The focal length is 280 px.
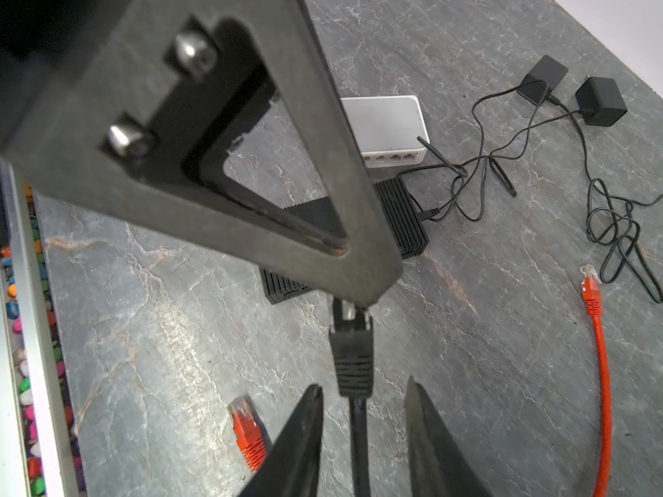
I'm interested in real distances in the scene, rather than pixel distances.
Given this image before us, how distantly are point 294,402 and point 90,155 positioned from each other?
204mm

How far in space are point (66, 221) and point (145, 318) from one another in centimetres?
11.5

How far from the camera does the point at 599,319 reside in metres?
0.23

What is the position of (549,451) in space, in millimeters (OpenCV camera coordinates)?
(167, 146, 203)

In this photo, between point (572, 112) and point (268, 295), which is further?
point (572, 112)

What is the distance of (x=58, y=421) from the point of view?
0.23 metres

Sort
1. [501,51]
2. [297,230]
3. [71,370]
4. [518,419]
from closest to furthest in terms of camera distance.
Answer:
1. [297,230]
2. [518,419]
3. [71,370]
4. [501,51]

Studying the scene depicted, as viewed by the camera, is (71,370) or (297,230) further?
(71,370)

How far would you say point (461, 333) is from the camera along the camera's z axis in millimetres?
233

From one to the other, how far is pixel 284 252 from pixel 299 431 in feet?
0.14

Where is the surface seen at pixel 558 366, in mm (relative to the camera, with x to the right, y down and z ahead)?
(193, 94, 222)

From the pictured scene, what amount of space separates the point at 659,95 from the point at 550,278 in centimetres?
33.9

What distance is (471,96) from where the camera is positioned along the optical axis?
0.33 meters

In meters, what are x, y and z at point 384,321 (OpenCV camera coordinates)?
(0.046, 0.058, 0.238)

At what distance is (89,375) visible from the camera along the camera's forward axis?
0.23 m

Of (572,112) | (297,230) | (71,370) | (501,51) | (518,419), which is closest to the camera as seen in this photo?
(297,230)

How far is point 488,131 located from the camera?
0.31 meters

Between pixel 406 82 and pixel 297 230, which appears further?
pixel 406 82

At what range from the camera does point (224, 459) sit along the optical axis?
21.0 centimetres

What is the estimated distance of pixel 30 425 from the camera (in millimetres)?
226

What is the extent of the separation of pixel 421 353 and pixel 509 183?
0.19 meters

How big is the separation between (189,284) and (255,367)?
8.6 cm

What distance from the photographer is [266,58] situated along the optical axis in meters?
0.06
